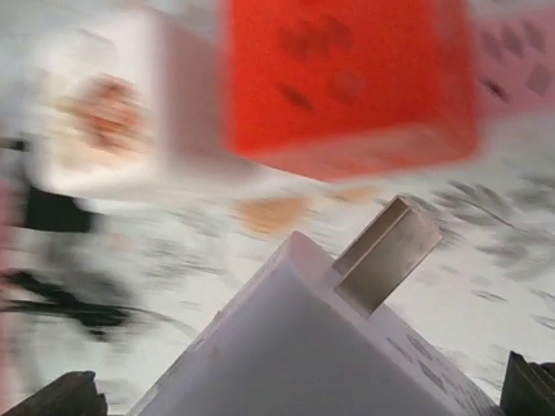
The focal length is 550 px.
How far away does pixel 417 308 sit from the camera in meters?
0.213

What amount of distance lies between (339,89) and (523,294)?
11.0 cm

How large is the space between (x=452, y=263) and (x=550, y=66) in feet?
0.259

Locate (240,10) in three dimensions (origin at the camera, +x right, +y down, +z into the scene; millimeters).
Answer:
(-10, -55, 155)

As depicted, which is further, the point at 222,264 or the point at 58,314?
the point at 58,314

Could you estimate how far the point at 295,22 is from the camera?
14.5cm

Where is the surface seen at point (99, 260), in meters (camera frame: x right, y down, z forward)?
(-0.095, 0.028, 0.302)

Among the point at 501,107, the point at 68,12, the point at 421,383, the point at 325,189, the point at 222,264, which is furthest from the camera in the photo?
the point at 68,12

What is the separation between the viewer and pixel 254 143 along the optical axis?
0.492 ft

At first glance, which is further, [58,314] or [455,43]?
[58,314]

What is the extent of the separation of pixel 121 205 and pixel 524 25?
0.693 feet

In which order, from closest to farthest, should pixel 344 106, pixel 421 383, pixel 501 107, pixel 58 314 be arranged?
pixel 421 383
pixel 344 106
pixel 501 107
pixel 58 314

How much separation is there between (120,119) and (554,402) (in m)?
0.143

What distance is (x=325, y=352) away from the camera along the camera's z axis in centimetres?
7.2

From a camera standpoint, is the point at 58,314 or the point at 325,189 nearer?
the point at 325,189

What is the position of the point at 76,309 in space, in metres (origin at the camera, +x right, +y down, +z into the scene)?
(-0.101, 0.051, 0.283)

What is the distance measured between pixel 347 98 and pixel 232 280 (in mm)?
141

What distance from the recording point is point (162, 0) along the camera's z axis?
0.958 ft

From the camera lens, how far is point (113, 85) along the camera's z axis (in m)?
0.178

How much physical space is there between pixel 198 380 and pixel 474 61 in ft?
0.481

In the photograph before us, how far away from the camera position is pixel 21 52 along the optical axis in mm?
350

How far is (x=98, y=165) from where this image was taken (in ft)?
0.584

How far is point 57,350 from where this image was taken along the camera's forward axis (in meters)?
0.314
